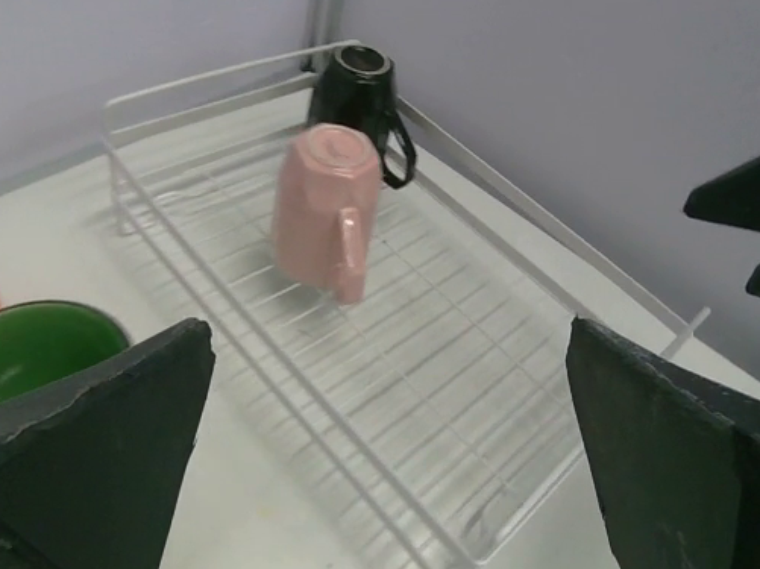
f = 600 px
Width of the pink mug at (331, 176) please. Measure in millimeters. Just the number. -> 75
length the pink mug at (331, 176) please
Measure in millimeters. Just the number. -> 124
Is the green-lined mug at (28, 345) nearer to the camera than the pink mug at (331, 176), or the other way round? -> green-lined mug
What depth does the camera see the black mug at (354, 94) at? Measure in millimeters. Just the number. -> 506
